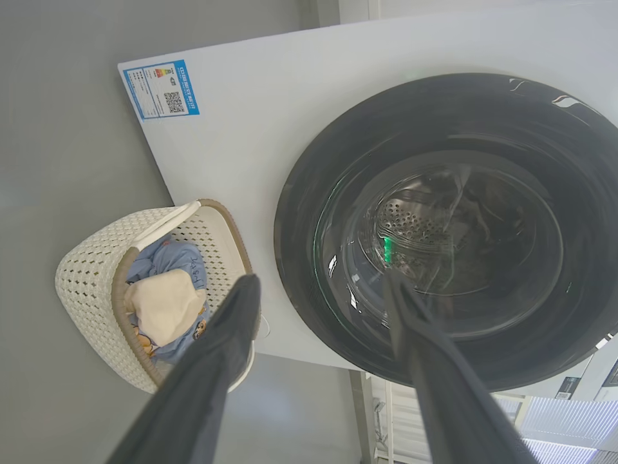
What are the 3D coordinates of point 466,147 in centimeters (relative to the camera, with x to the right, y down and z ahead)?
(17.5, -9.4, 33.7)

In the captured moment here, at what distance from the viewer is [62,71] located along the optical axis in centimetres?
38.2

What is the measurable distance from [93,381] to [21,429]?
0.297 feet

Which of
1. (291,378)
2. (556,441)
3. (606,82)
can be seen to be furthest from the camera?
(556,441)

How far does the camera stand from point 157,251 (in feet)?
1.553

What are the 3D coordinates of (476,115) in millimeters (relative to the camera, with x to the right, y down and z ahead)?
(169, -117, 303)

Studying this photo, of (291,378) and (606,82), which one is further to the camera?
(291,378)

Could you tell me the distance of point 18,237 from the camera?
35.4 centimetres

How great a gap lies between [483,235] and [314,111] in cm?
29.7

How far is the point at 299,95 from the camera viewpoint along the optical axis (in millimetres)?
366

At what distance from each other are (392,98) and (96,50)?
39.8 centimetres

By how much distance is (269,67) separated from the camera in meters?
0.361

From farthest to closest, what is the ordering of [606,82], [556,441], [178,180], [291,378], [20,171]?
[556,441], [291,378], [178,180], [20,171], [606,82]

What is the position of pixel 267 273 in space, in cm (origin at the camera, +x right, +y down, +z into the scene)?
(-7.1, 7.2, 55.4)

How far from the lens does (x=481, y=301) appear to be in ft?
1.562

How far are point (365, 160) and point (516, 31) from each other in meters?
0.190

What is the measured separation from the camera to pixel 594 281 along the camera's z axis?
0.352 meters

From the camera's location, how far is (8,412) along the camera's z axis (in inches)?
13.74

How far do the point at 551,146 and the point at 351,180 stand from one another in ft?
0.703

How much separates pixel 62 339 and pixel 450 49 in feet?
1.825

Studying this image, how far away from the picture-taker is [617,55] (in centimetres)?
25.7

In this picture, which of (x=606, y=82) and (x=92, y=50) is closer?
(x=606, y=82)
